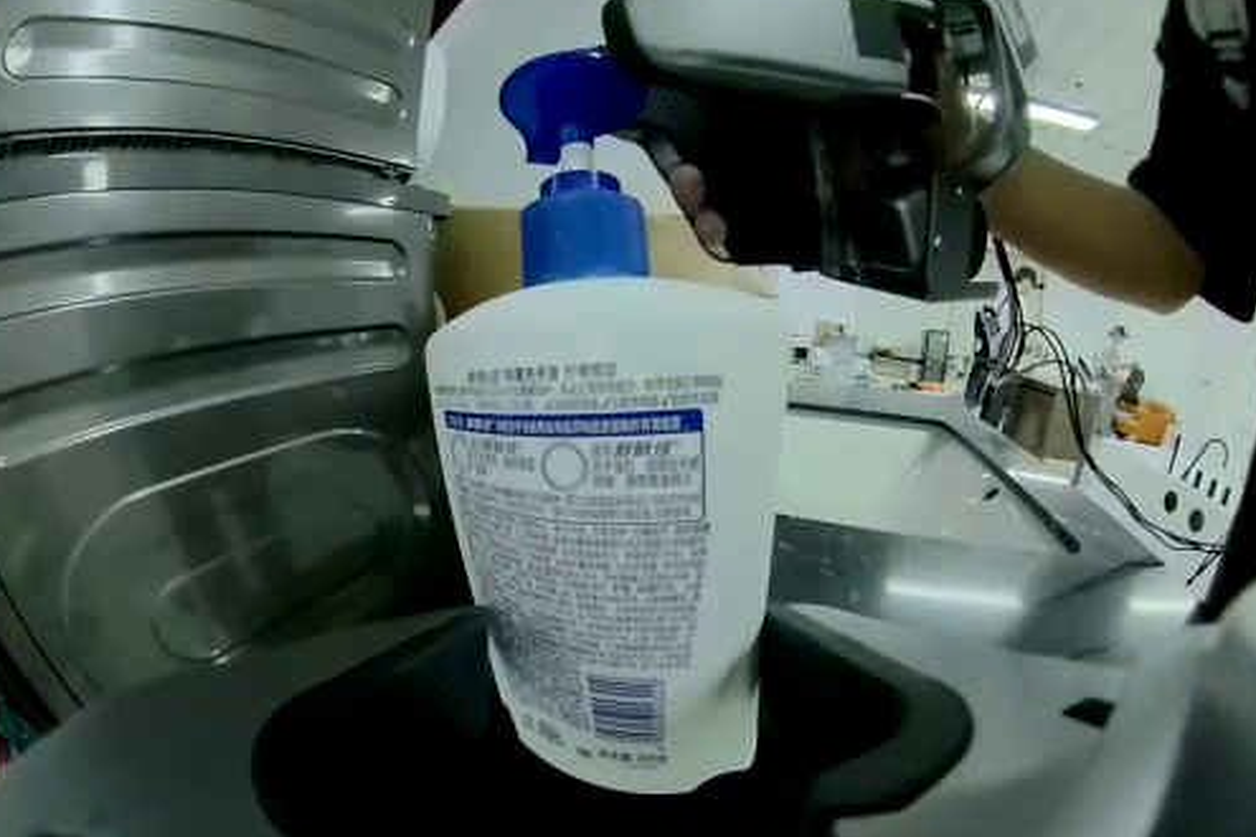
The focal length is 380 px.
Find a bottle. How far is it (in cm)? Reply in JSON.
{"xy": [607, 407], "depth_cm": 5.9}
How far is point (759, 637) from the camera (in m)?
0.08
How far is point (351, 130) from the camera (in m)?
0.28
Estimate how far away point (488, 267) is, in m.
0.59
